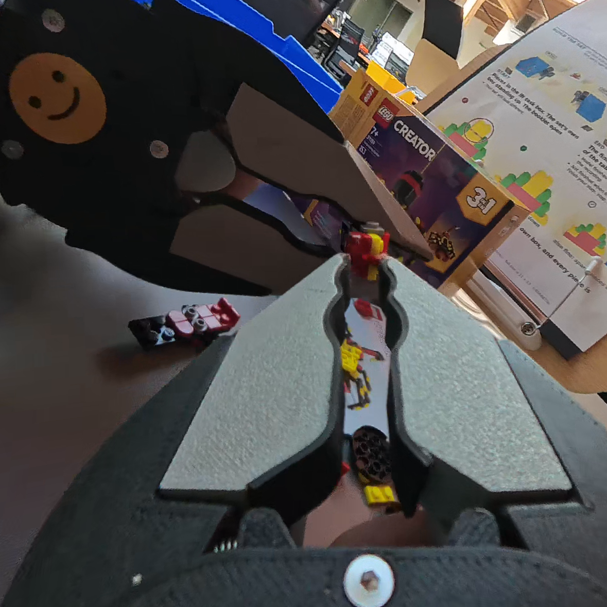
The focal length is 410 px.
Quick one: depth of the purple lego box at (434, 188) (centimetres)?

31.4

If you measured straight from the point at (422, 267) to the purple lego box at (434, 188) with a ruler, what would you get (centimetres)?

6.3

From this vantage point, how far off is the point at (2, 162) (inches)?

5.7

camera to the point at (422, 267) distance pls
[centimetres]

32.5

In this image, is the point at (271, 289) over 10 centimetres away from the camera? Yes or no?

yes

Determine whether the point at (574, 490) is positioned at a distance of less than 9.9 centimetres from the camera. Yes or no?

yes

